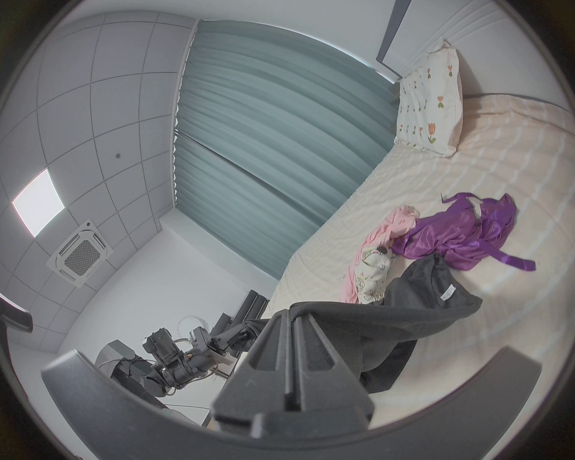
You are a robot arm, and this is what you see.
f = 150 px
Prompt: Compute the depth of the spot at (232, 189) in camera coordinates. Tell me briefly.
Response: Somewhere near 2.10 meters.

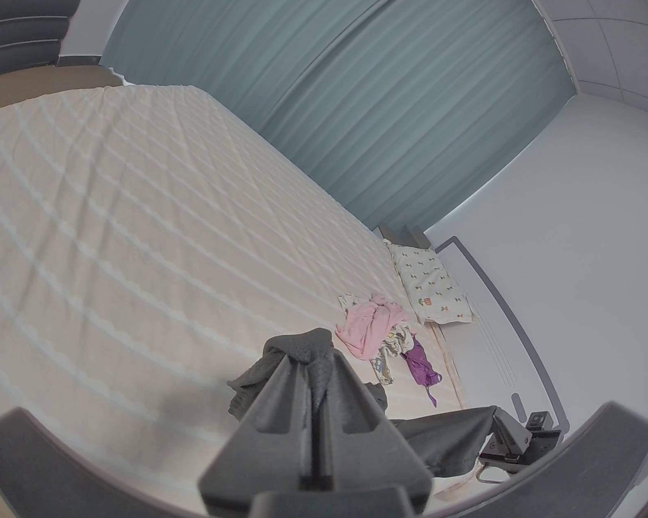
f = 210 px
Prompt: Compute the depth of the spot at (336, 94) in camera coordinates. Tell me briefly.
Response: Somewhere near 1.21 meters.

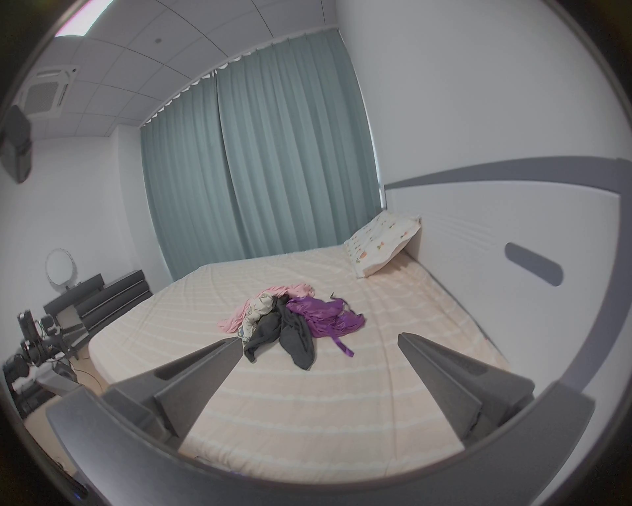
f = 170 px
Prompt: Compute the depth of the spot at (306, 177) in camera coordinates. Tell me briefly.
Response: Somewhere near 1.66 meters.

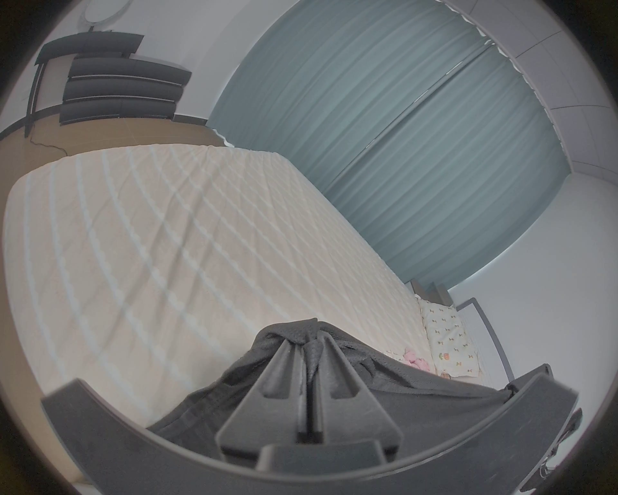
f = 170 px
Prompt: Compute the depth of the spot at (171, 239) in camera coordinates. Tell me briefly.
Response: Somewhere near 0.29 meters.

